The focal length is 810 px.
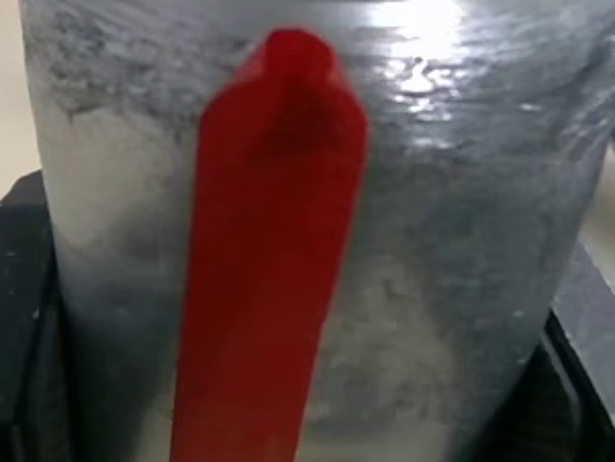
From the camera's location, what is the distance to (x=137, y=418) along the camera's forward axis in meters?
0.065

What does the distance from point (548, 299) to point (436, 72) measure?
0.022 metres

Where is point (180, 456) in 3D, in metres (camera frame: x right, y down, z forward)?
(-0.010, 0.018, 0.065)

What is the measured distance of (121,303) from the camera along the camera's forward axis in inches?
2.37

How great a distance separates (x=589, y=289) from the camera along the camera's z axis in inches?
2.89

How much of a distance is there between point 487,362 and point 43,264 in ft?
0.120

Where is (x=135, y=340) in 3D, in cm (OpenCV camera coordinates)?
(-1.3, 0.8, 6.1)

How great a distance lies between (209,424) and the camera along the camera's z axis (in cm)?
6.2

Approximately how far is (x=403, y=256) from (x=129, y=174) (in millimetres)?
20

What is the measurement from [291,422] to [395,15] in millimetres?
30

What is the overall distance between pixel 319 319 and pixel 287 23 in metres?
0.020

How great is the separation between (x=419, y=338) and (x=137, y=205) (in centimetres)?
2.2

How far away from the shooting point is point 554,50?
5.7 centimetres

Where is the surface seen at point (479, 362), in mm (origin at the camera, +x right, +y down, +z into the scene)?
(12, 10, 64)

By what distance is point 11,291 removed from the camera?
65mm

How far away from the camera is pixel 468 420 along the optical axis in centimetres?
6.7

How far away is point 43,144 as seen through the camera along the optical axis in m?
0.060

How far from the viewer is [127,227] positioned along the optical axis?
0.188ft
